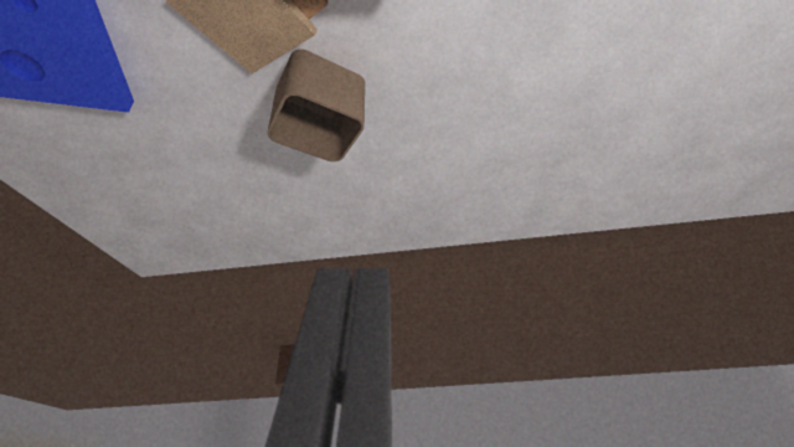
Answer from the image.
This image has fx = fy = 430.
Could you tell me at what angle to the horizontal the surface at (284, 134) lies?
90°
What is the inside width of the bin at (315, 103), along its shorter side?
75mm
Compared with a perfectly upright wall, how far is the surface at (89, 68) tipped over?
90°
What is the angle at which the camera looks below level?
34°
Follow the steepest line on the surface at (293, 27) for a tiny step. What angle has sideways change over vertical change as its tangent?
80°
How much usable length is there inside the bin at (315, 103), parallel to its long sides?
88mm
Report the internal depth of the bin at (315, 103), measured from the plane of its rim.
71mm
